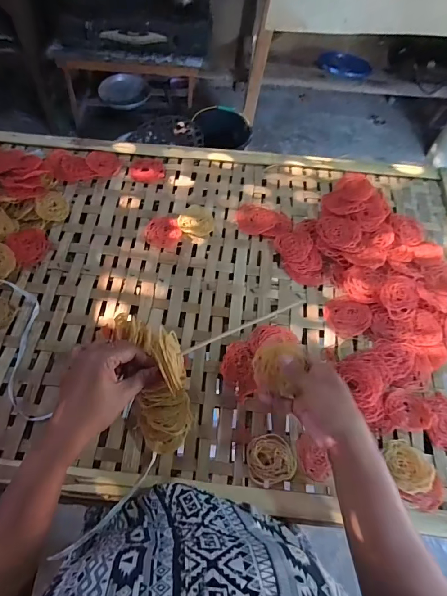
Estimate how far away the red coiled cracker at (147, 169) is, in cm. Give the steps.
Edges: (128, 171), (165, 171)
True size ≈ 7.1 cm
Apparent size = 165 − 128 = 37 px
Focal length ≈ 340 px
Depth = focal length × true size / apparent size = 340 × 7.1 / 37 = 65.2 cm
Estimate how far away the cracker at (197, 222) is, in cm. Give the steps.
Edges: (177, 221), (214, 221)
True size ≈ 6.5 cm
Apparent size = 214 − 177 = 37 px
Depth = focal length × true size / apparent size = 340 × 6.5 / 37 = 59.7 cm
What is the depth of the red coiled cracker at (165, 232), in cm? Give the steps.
Edges: (143, 233), (182, 233)
True size ≈ 6.8 cm
Apparent size = 182 − 143 = 39 px
Depth = focal length × true size / apparent size = 340 × 6.8 / 39 = 59.3 cm
